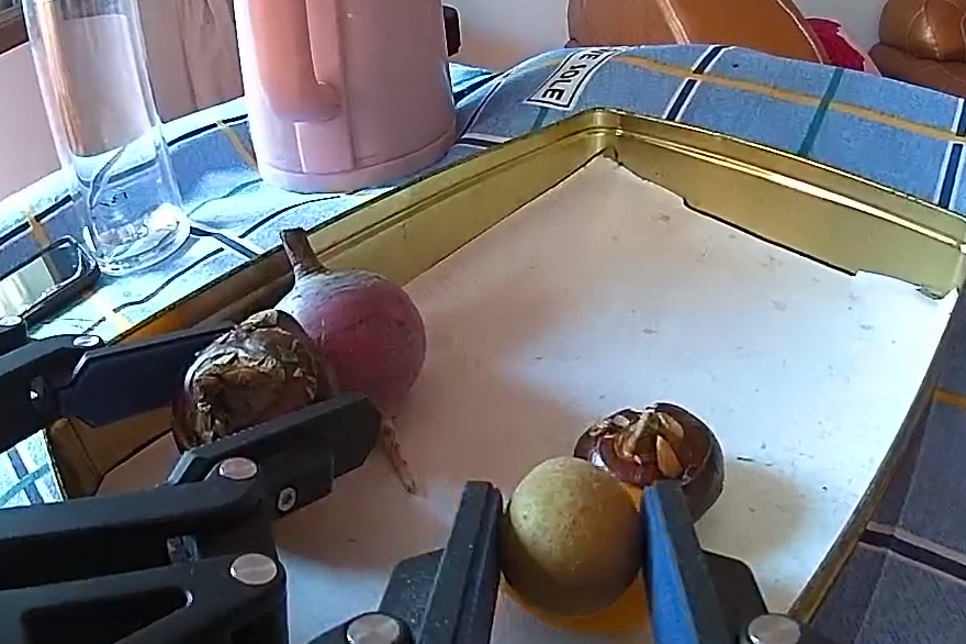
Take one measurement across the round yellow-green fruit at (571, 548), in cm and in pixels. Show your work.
Actual size ~ 2.8 cm
Opposite edges: (571, 457), (571, 617)
Size in pixels = 617 - 457 = 160 px
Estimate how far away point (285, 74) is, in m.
0.289
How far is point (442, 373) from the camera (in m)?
0.232
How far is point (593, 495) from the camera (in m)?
0.112
